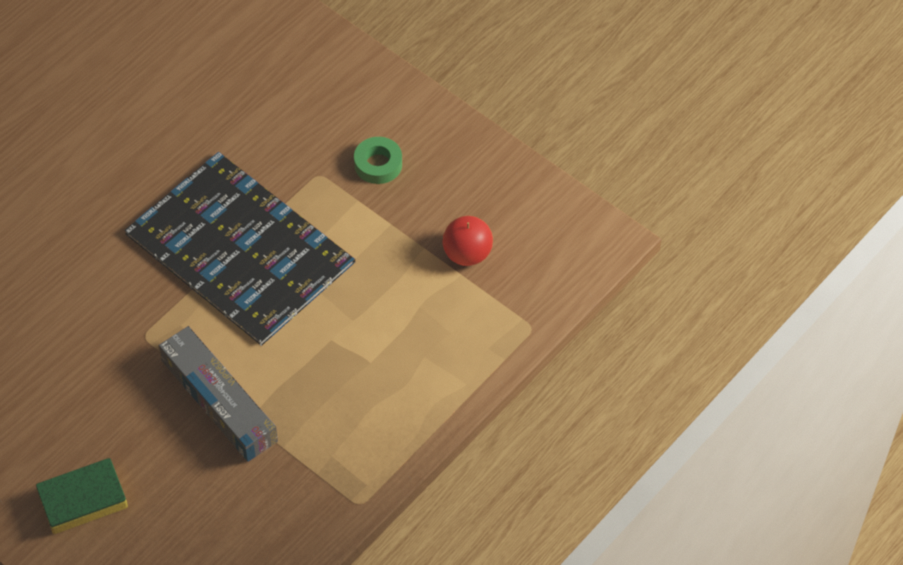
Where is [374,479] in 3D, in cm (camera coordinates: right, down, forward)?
(-8.9, 22.9, 263.8)

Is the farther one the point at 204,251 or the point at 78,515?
the point at 204,251

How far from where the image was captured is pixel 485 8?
4108 mm

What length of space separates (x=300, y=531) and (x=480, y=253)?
416 mm

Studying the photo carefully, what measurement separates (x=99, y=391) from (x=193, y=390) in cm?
11.9

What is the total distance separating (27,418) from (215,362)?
0.233m

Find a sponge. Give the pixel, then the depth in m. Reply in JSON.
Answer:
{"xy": [81, 496], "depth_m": 2.597}

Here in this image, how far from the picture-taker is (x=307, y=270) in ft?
9.128

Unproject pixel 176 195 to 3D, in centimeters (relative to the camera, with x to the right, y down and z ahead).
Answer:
(-34.6, -10.8, 284.1)

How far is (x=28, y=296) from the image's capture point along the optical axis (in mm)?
2771

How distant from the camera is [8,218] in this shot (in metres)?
2.832

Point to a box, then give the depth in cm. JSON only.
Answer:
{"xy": [218, 393], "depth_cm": 265.4}

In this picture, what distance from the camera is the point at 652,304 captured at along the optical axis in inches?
148.35

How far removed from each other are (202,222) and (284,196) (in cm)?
11.1

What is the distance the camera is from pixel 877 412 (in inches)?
102.08

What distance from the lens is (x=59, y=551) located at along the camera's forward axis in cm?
258.5

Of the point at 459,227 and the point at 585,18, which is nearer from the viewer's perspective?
the point at 459,227

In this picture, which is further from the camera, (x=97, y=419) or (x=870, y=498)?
(x=870, y=498)

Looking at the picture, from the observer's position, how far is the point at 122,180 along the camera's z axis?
286.5cm
